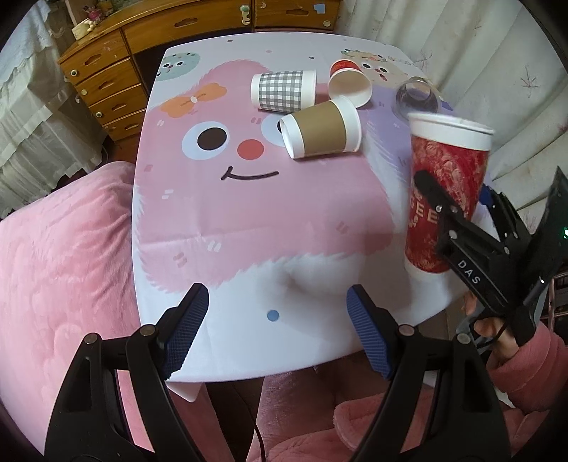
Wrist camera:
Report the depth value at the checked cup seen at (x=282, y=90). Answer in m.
Roughly 0.240 meters from the viewpoint.
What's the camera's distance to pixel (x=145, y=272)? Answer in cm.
21.6 centimeters.
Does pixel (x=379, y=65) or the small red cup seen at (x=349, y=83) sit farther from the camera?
I'd go with pixel (x=379, y=65).
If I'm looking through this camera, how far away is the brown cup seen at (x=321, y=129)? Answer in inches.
Looks like 8.8 inches.
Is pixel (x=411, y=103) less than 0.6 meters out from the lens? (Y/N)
Y
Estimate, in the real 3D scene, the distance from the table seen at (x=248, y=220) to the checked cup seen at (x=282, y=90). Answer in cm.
About 17.0 centimeters.
